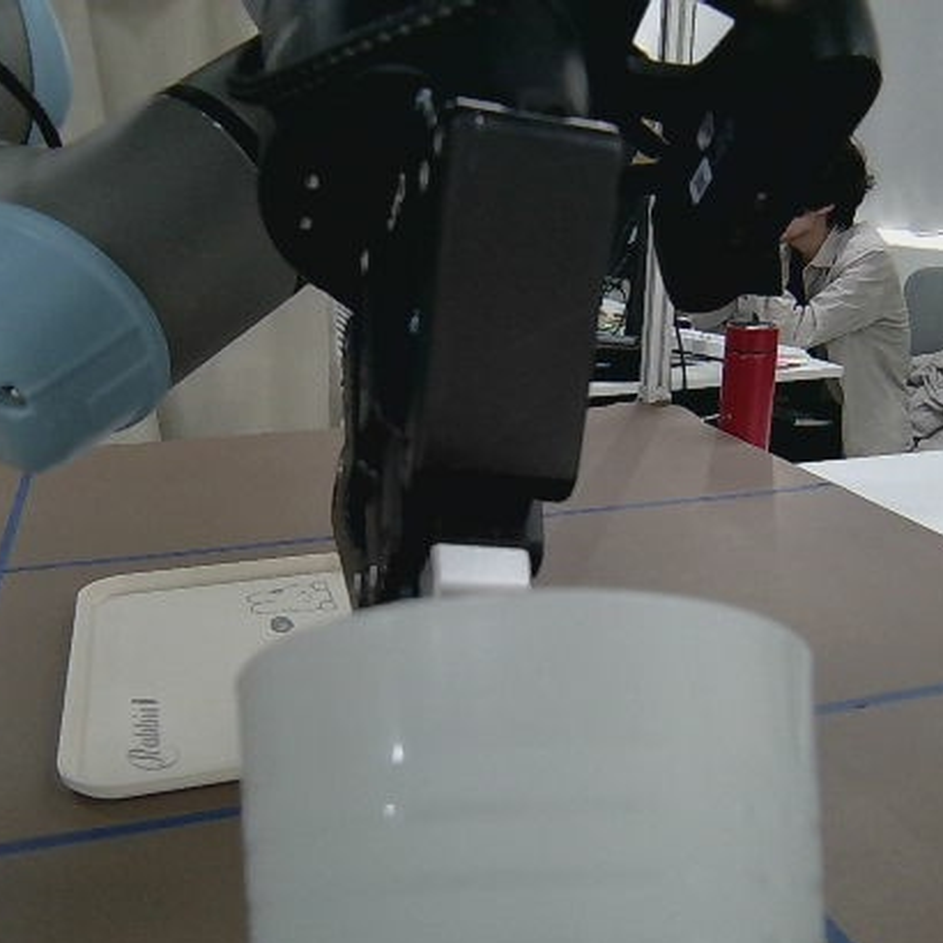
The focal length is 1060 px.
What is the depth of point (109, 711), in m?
0.65
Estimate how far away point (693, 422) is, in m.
1.34
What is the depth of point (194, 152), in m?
0.32
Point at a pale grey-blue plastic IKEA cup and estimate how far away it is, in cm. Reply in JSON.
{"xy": [532, 840], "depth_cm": 14.4}
